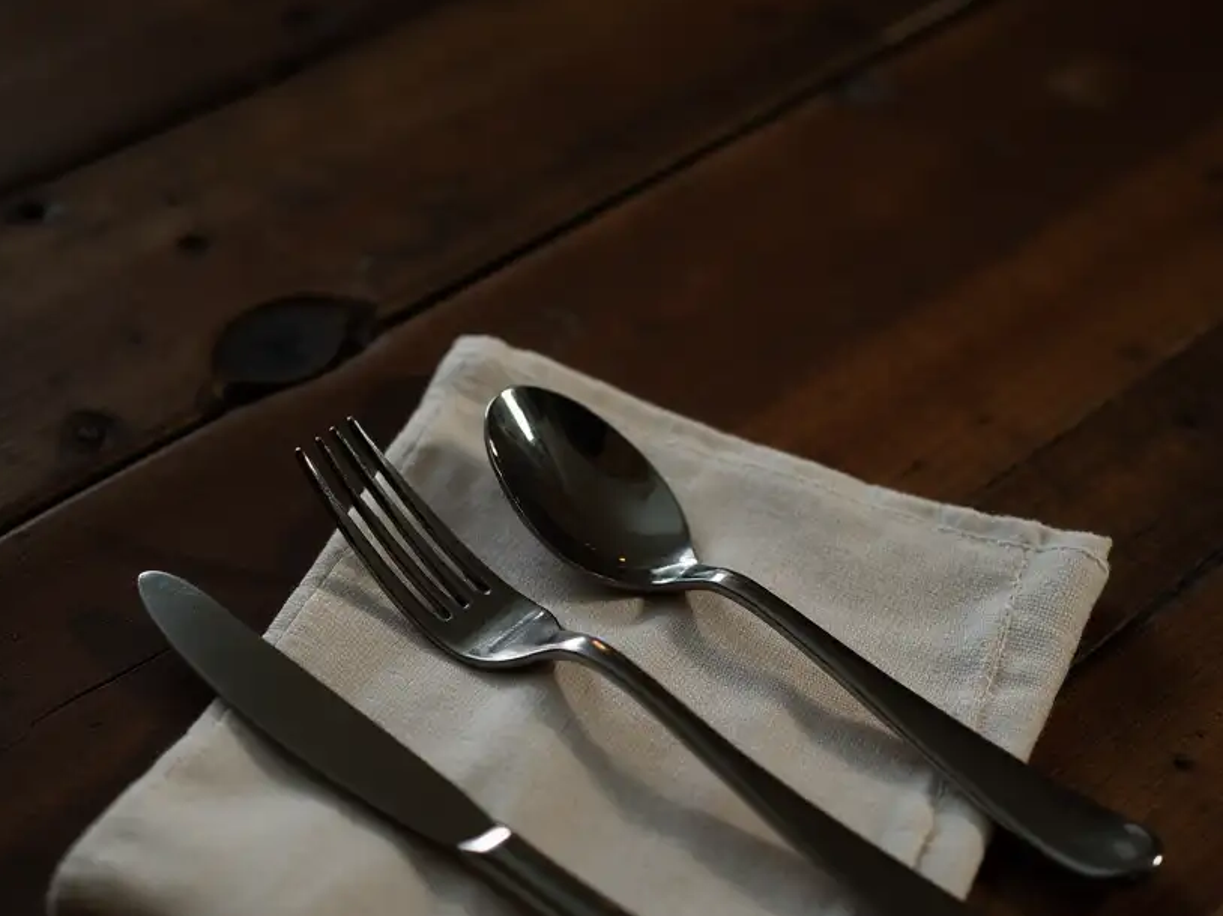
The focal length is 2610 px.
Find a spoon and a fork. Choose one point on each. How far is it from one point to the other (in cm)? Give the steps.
Spoon: at (663, 559), depth ≈ 54.6 cm
Fork: at (543, 641), depth ≈ 52.5 cm
Difference across the image ≈ 3.0 cm
Depth difference = 54.6 − 52.5 = 2.1 cm
Straight-line distance = √(difference across the image² + depth difference²) = √(3.0² + 2.1²) = 3.7 cm
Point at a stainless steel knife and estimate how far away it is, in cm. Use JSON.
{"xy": [537, 883], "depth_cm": 48.1}
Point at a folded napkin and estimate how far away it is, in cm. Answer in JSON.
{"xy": [600, 789], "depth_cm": 50.8}
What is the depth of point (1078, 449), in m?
0.593
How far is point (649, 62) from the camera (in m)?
0.697
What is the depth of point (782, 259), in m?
0.640
